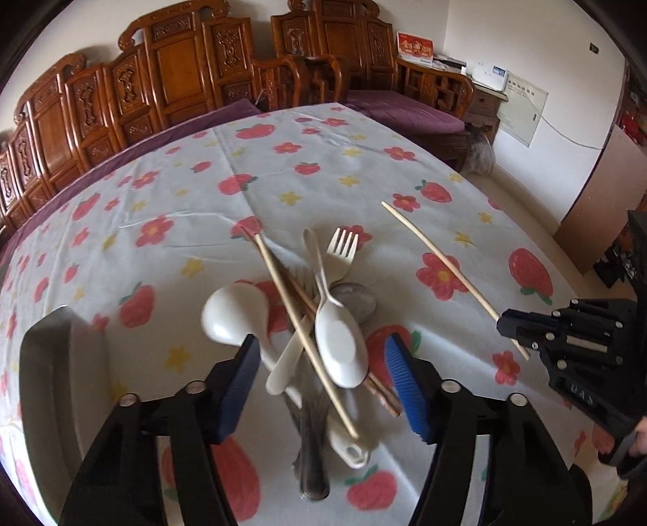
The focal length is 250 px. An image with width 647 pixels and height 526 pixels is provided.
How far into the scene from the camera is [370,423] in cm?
14.7

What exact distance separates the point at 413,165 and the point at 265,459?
40.0 centimetres

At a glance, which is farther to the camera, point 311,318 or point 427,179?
point 427,179

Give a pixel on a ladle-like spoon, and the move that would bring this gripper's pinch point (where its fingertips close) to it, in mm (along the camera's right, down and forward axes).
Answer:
(232, 318), offset (-62, -5, 32)

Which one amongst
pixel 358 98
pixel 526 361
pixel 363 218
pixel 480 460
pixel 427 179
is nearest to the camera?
pixel 480 460

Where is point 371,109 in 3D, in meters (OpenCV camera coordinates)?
(0.167, -0.581, 0.719)

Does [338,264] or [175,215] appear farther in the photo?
[175,215]

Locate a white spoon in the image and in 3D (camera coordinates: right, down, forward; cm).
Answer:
(342, 344), at (1.2, 4.4, 15.6)

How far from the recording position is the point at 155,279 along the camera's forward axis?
210mm

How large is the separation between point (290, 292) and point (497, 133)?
1.757 meters

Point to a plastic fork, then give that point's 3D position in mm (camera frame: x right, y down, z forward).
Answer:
(339, 254), at (15, -18, 221)

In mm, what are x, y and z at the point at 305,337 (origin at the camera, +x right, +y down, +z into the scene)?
(-12, 43, 167)

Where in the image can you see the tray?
(44,388)

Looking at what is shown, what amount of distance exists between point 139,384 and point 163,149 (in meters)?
0.469

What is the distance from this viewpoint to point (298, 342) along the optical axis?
0.167 meters

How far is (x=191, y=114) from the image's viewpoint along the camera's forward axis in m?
0.812

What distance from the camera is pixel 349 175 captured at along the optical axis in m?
0.313

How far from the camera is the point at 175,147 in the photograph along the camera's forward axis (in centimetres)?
39.7

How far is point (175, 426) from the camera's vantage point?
0.053m

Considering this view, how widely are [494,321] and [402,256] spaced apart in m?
0.112

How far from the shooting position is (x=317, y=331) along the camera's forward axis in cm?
16.6
